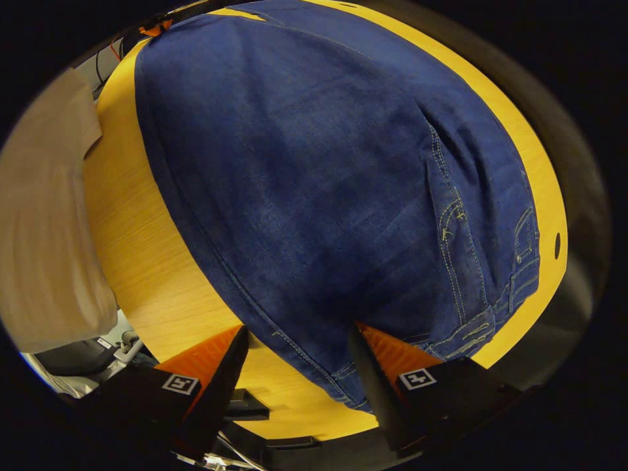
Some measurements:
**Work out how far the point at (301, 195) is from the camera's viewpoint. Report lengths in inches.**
approx. 4.8 in

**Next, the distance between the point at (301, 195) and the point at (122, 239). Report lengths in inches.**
approx. 5.4 in

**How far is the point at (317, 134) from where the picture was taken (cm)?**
approx. 12.3 cm

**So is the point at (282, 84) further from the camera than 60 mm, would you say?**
yes

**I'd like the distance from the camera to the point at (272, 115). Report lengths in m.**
approx. 0.119 m

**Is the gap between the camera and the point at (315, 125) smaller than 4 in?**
no

